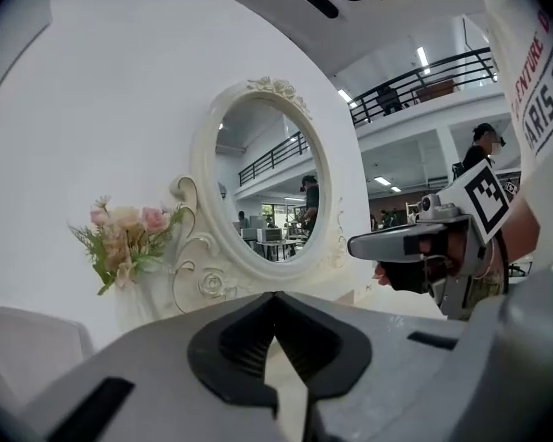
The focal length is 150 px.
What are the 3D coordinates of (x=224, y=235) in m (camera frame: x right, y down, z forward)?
(-0.115, 0.032, 0.321)

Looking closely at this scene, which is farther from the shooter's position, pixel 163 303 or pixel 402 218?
pixel 402 218

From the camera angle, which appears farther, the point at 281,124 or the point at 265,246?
the point at 281,124

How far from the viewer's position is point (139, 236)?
0.573 feet

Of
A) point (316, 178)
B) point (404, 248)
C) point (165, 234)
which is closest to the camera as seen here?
point (404, 248)

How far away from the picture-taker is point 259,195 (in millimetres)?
452

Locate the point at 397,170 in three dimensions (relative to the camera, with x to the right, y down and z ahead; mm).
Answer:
(3555, -1461, 3657)

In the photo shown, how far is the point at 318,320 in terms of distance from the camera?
2.58 inches

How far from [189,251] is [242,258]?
120 mm

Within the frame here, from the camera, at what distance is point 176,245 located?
270 mm

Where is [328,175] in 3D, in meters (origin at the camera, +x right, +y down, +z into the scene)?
(0.219, -0.191, 0.605)

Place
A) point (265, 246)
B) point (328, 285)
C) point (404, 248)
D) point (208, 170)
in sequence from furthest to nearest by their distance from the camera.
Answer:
1. point (328, 285)
2. point (265, 246)
3. point (208, 170)
4. point (404, 248)

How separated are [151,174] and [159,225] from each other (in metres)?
0.15

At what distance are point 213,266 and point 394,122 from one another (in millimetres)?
3254

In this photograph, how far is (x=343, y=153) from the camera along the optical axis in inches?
29.85

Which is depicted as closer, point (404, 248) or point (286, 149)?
point (404, 248)

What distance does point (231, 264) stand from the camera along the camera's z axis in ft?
1.11

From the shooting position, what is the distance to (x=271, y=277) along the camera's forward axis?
0.40 m

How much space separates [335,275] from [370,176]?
186.32 inches

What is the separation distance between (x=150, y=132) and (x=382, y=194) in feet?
21.23

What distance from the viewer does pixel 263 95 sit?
1.430 feet

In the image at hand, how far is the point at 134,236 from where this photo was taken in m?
0.17

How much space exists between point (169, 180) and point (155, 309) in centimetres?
27.4
